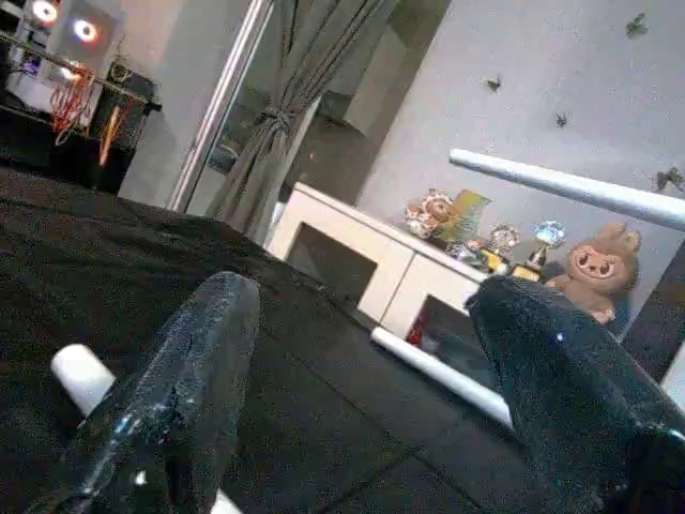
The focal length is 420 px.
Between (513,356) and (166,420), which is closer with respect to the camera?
(166,420)

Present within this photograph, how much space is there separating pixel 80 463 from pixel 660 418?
0.078 meters

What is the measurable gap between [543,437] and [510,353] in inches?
0.67

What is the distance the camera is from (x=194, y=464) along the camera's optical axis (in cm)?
6.3

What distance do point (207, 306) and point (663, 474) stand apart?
3.01 inches

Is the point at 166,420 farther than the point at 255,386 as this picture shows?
No

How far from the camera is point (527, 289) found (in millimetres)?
90

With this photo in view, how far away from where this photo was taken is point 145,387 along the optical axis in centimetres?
6.3

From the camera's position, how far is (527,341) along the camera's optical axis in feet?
0.272

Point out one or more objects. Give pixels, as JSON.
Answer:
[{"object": "white cabinet", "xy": [364, 252]}]

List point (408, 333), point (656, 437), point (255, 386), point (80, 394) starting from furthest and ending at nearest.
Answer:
point (408, 333), point (255, 386), point (80, 394), point (656, 437)

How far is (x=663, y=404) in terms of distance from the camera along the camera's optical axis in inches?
2.39

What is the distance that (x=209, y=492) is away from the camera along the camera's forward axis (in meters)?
0.070

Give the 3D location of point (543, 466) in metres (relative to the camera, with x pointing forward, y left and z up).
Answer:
(0.078, -0.037, -0.038)

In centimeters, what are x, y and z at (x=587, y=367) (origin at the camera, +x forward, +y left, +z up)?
(6.9, -4.0, -1.8)

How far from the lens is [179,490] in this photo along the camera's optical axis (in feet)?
0.205

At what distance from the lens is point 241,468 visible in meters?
0.298
